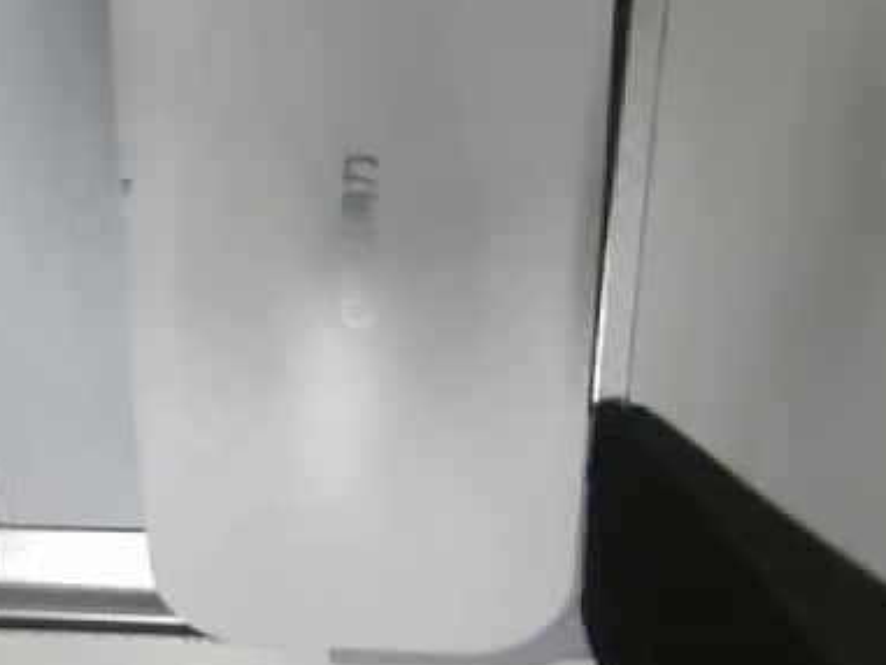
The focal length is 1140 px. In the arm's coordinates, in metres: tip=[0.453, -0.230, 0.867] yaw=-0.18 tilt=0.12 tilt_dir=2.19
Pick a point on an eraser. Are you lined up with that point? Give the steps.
Eraser: pixel (356, 198)
Where the gripper would land: (302, 303)
Error right in the image ≈ 0.007 m
Error up in the image ≈ 0.016 m
Image right, in the arm's axes = (cos(yaw), sin(yaw)) = (cos(-0.18), sin(-0.18)) = (0.984, -0.179)
Image up, in the arm's axes = (-sin(yaw), cos(yaw)) = (0.179, 0.984)
Move = error right × image right + error up × image up = 0.007 × (0.984, -0.179) + 0.016 × (0.179, 0.984) = (0.010, 0.014) m
Goal = tip + move = (0.453, -0.230) + (0.010, 0.014) = (0.463, -0.216) m
Length of the move = √(0.010² + 0.014²) = 0.017 m
Lined up (within 0.02 m)? 0.017 < 0.02, so yes
